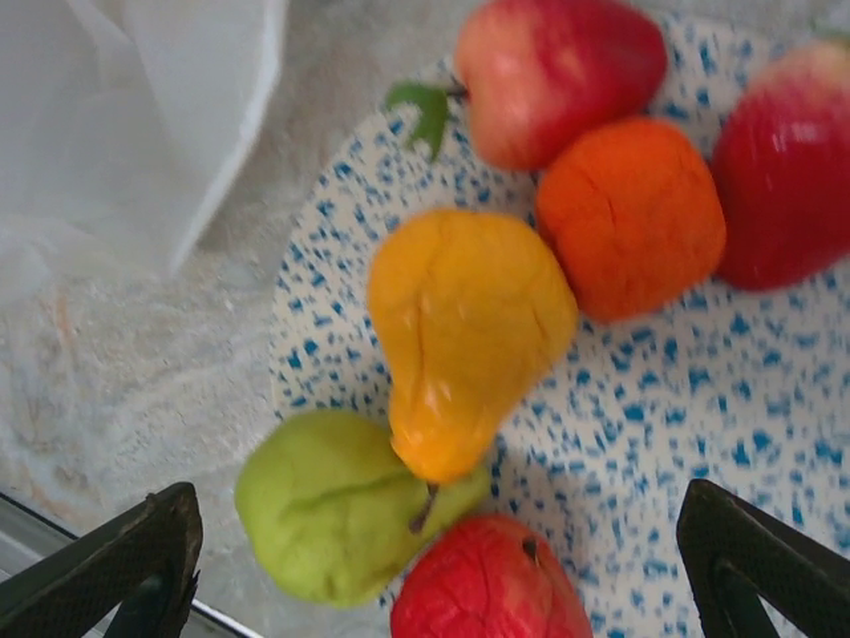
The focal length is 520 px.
Prompt: Would sliding the red apple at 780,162 rightward in the image start closing the horizontal gap to the green fruit at 328,501?
Response: no

Prompt: Would shoving the red apple leftward bring it closer to the middle of the picture?
Response: yes

Prompt: Looking from the bottom of the picture upward, is the green fruit at 328,501 seen later than the red apple?
Response: no

